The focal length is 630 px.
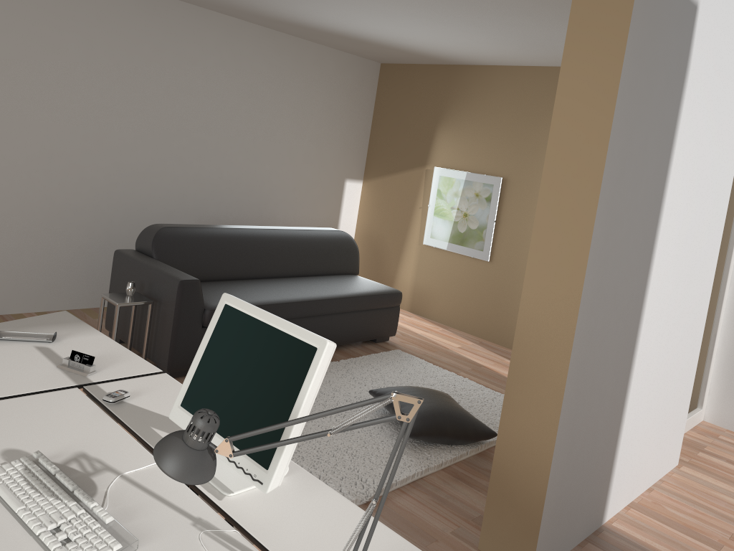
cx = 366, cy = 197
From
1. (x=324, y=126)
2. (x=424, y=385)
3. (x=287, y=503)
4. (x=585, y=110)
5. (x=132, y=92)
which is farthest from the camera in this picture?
(x=324, y=126)

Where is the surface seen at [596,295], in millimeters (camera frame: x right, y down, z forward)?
(930, 396, 2553)

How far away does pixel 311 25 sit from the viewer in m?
5.53

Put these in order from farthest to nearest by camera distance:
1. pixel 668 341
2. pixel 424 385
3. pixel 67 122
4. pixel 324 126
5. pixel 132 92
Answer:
pixel 324 126, pixel 132 92, pixel 67 122, pixel 424 385, pixel 668 341

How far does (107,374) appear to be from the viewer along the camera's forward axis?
7.26ft

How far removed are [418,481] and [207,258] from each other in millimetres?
2326

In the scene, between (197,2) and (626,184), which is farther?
(197,2)

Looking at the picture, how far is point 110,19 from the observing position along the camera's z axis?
4930 millimetres

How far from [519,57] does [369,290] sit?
2.41 m

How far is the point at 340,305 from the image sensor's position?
4.91 metres

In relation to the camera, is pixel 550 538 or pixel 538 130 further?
pixel 538 130

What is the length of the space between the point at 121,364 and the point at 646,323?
237 centimetres

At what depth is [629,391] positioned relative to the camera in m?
3.02

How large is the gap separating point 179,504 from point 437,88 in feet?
18.2

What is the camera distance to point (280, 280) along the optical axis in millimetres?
5097

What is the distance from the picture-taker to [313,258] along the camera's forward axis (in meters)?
5.49

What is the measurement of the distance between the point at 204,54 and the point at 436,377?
3.36 m

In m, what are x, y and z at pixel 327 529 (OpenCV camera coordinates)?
(-0.10, 0.80, 1.51)

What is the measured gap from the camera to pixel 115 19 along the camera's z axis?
4958mm

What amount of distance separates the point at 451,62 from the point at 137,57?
9.86 feet

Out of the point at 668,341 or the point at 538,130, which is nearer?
the point at 668,341

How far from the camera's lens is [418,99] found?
6.77m

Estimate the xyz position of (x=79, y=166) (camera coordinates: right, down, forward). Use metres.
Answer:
(-2.25, -0.24, 4.94)
